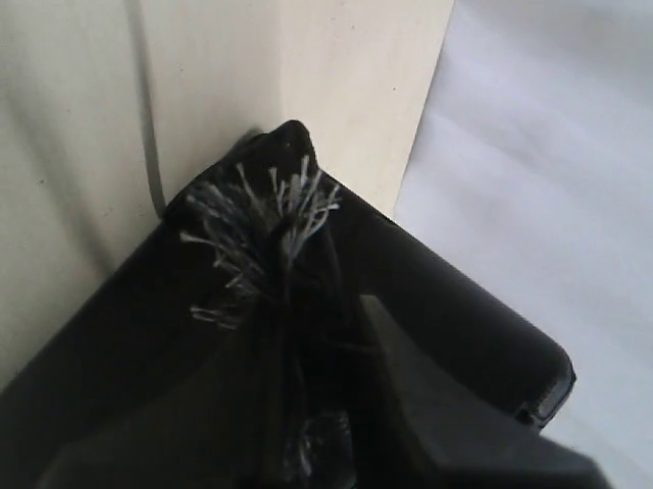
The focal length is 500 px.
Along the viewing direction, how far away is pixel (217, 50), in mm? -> 260
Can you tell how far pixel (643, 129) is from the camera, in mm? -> 375
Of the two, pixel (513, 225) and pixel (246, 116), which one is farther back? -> pixel (513, 225)
